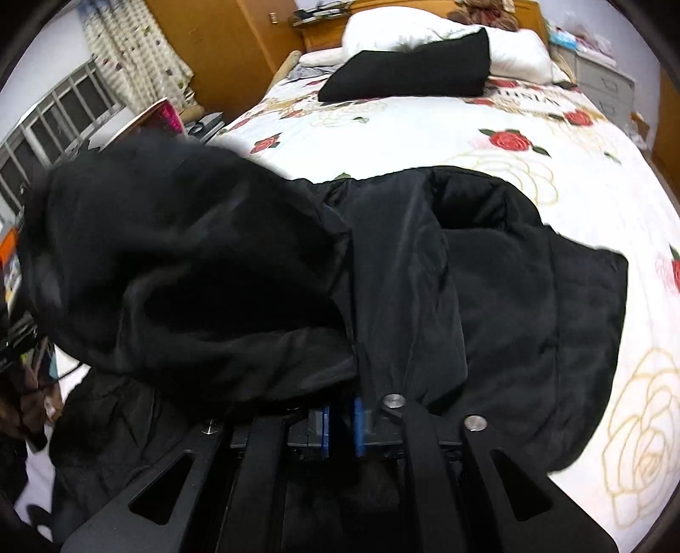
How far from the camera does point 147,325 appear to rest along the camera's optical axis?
0.06 m

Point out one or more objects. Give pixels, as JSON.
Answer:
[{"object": "large black padded coat", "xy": [489, 272]}]

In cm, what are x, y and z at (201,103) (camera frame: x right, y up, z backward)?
(-93.3, 123.8, -126.7)

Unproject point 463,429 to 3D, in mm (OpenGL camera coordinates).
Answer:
(37, -43, -63)

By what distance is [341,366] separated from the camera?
90 mm

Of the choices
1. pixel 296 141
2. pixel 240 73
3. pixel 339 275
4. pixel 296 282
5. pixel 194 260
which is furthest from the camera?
pixel 240 73

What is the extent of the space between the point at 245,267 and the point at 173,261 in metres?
0.02

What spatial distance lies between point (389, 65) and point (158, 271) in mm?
771

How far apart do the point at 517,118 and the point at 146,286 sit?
663 mm

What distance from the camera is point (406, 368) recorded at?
4.02 inches

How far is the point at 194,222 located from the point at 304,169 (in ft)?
1.36

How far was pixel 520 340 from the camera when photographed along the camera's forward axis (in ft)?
0.35

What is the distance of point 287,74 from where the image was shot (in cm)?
104.2

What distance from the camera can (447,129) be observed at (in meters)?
0.41

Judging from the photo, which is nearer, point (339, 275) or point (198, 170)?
point (198, 170)

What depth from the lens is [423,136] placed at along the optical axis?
408mm

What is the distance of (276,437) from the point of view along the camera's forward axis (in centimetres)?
6.3

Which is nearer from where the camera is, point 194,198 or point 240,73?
point 194,198
